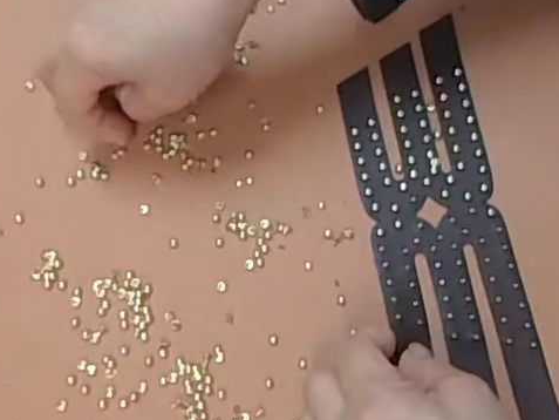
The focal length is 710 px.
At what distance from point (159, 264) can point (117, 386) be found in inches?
2.48

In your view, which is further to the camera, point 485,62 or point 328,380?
point 485,62

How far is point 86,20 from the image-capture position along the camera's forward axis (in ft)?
1.072

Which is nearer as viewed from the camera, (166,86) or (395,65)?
(166,86)

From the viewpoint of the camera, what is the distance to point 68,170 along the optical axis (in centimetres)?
38.8

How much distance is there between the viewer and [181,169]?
38.4 cm

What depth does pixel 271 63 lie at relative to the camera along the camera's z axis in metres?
0.402

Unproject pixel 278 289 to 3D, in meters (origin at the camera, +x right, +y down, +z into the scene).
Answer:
(-0.001, 0.040, 0.358)

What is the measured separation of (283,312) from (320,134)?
9.9cm

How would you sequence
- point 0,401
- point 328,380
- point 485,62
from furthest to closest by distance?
1. point 485,62
2. point 0,401
3. point 328,380

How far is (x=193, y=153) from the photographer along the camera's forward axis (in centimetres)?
38.6

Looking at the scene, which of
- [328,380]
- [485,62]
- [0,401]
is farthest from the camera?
[485,62]

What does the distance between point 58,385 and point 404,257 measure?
0.181 m

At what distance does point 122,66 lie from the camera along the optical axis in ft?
1.074

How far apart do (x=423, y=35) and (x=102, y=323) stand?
23.0cm

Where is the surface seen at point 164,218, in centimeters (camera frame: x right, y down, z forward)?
(-6.0, 0.5, 37.6)

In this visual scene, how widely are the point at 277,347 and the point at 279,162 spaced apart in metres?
0.099

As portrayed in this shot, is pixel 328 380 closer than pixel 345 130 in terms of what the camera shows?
Yes

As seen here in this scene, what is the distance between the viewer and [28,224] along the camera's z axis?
0.380 m

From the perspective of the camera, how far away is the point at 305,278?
35.9 centimetres

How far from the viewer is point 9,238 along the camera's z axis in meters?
0.378

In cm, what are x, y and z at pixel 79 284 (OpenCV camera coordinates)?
(-10.1, 3.8, 36.8)

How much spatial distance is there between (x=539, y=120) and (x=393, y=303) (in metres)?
0.126
